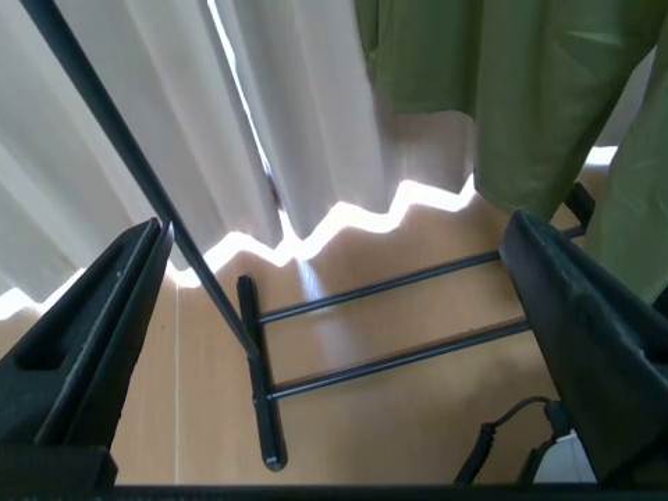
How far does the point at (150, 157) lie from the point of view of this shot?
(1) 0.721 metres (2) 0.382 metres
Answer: 1
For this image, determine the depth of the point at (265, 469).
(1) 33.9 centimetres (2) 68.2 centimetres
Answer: 2
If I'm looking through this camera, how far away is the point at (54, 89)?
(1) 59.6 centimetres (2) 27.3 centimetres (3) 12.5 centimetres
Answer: 1
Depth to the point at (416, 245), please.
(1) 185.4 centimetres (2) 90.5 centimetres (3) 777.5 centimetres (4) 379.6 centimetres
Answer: 2
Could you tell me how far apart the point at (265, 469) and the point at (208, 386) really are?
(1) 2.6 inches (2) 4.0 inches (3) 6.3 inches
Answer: 3
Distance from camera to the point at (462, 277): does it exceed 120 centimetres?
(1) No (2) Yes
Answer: 1
